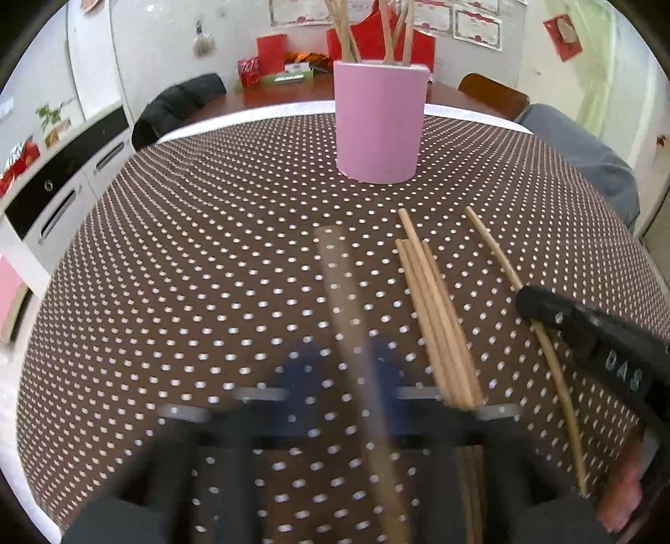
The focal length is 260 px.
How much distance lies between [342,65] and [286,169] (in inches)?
4.82

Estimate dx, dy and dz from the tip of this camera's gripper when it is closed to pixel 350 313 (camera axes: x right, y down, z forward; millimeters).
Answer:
(7, -16, 12)

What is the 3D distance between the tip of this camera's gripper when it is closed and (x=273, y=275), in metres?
0.06

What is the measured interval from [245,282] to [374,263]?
0.275 feet

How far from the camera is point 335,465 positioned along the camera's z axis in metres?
0.09

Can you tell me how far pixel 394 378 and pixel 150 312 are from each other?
6.47 inches

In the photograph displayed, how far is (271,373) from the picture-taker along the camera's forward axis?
0.12 metres

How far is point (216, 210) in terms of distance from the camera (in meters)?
0.20

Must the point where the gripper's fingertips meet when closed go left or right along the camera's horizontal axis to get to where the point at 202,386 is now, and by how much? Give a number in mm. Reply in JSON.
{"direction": "left", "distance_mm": 72}

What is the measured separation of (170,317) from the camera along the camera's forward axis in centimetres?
14.2

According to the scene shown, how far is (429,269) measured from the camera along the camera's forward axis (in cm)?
15.5

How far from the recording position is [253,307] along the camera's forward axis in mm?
146

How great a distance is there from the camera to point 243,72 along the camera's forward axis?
0.61 metres

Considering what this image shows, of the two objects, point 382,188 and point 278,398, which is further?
point 382,188

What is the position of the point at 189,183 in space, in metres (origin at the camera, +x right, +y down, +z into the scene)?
(-0.167, -0.109, 0.241)

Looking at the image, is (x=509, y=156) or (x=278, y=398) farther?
(x=509, y=156)

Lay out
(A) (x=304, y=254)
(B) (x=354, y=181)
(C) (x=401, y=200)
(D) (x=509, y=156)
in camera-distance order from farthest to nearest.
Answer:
1. (D) (x=509, y=156)
2. (B) (x=354, y=181)
3. (C) (x=401, y=200)
4. (A) (x=304, y=254)

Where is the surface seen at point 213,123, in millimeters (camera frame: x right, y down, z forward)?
(-234, -296, 382)

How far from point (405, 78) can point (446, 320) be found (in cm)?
17.3

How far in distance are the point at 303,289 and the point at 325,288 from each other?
0.01 m

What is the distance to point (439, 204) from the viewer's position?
0.20 meters

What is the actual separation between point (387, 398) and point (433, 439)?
5.5cm

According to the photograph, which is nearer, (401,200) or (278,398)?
(278,398)

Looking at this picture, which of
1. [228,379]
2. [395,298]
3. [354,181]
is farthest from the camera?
[354,181]

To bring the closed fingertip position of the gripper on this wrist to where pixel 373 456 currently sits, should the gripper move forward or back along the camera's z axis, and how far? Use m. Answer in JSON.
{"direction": "back", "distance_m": 0.034}

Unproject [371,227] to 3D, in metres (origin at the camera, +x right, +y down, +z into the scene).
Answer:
(0.025, -0.039, 0.185)

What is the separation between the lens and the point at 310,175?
23.1 cm
